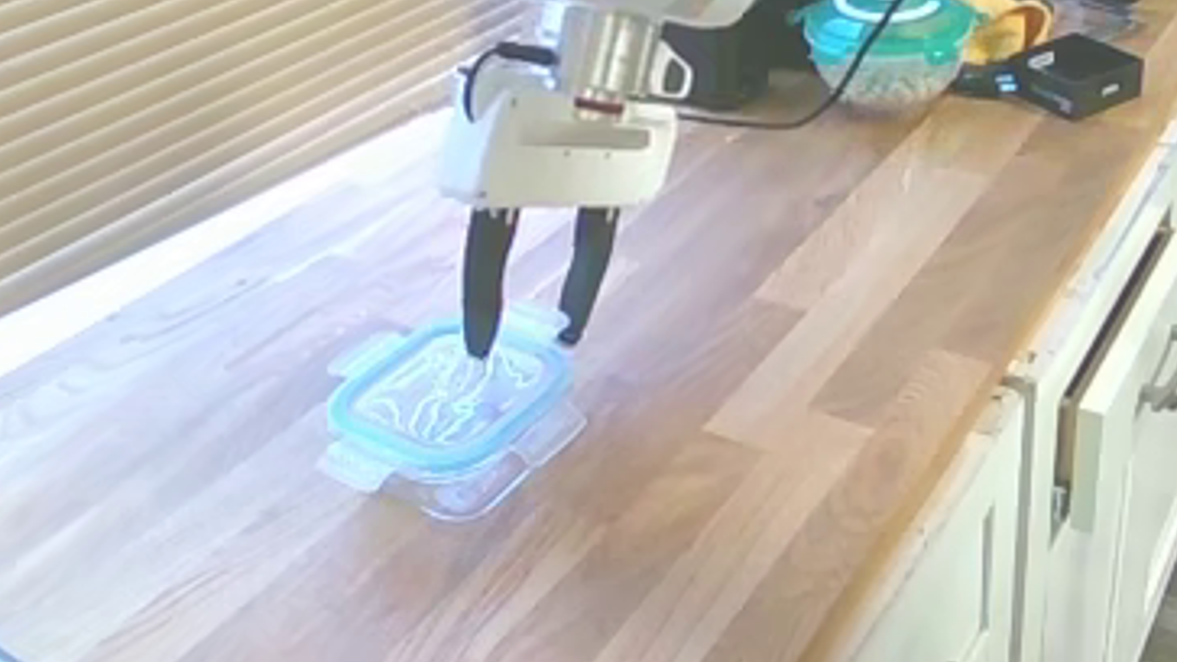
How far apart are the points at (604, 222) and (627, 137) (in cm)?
5.9
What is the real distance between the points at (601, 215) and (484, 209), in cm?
10.6
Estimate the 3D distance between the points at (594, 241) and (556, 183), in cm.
7.9
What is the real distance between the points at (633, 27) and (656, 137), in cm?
11.6
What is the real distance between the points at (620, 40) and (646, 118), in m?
0.094
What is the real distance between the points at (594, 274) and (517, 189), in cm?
12.4
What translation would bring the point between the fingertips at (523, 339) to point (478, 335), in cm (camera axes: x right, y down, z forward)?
-2.1, -0.9, -4.3
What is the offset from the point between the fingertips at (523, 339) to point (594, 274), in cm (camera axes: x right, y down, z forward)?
4.3, -3.9, 3.0
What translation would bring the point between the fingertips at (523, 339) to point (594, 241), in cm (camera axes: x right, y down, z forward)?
4.4, -6.2, 2.3
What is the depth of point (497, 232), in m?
0.771
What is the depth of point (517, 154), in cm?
75.7
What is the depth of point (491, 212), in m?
0.769
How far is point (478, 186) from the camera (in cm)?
73.5
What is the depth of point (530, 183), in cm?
77.3
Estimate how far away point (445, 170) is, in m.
0.741
